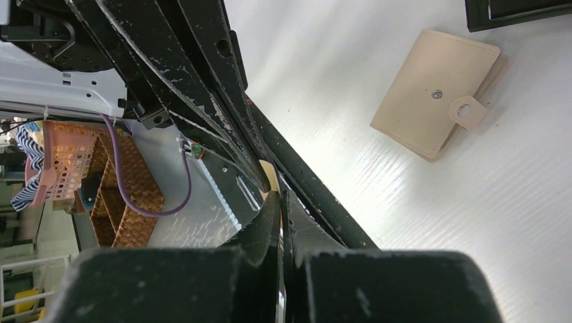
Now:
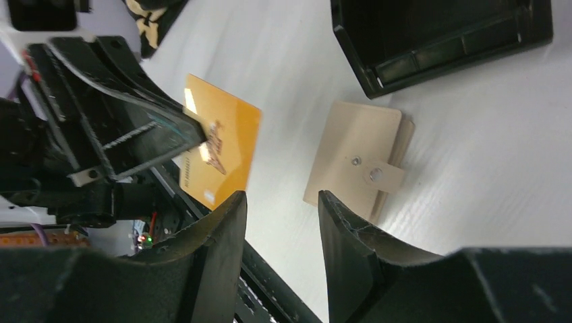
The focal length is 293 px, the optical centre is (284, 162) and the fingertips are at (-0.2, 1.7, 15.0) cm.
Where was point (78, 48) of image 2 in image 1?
out of view
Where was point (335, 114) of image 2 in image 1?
[422, 43]
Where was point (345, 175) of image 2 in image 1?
[421, 107]
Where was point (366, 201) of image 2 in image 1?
[440, 133]
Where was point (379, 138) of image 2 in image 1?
[468, 74]
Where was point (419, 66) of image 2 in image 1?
[540, 1]
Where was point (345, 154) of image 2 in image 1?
[426, 86]
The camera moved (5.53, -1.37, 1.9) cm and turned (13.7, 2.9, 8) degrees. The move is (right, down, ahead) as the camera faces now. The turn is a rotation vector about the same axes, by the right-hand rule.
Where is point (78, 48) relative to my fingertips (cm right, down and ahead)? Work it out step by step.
In image 1: out of view, so can't triangulate
Estimated depth ≈ 19.1 cm
Right of the camera ≈ -13.6 cm
Down from the camera ≈ -7.5 cm
From the fingertips = (right, down, depth) - fingertips = (-13.6, -7.5, 19.1) - (-0.2, 1.7, 15.0) = (-13.4, -9.2, 4.1) cm
Would closing now pinch that exact spot? no
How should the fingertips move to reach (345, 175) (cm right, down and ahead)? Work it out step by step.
In image 1: (421, 107)
Lens distortion: small
With the camera's turn undone = (421, 107) rotated by (-13.7, -2.9, -8) degrees = (397, 161)
Disparity in x = 397 - 345 = 52 px
Pixels from centre = 397 - 284 = 113 px
Depth = (focal length · move right - pixels from centre · move ahead) / disparity = (293 · 5.53 - 113 · 1.9) / 52 = (1620.29 - 214.7) / 52 = 1405.59 / 52 = 27.0 cm
Right of the camera = (x - centre x) · depth / focal length = (345 - 284) · 27.0 / 293 = 5.6 cm
Down from the camera = (y - centre y) · depth / focal length = (175 - 162) · 27.0 / 293 = 1.2 cm
From the fingertips = (right, down, depth) - fingertips = (5.6, 1.2, 27.0) - (-0.2, 1.7, 15.0) = (5.8, -0.5, 12.0) cm
Would closing now pinch that exact spot? no
